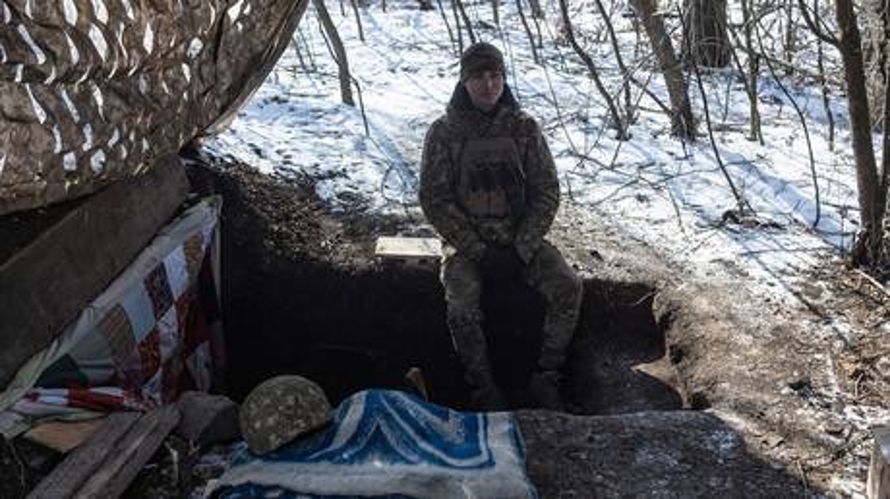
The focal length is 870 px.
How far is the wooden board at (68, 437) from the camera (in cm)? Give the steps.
Edge pixels: (24, 434), (97, 428)
Physical size ≈ 28.6 cm
Apparent size = √((97 - 24)² + (434 - 428)²) = 73 px
Depth = focal length × physical size / apparent size = 870 × 28.6 / 73 = 340.8 cm
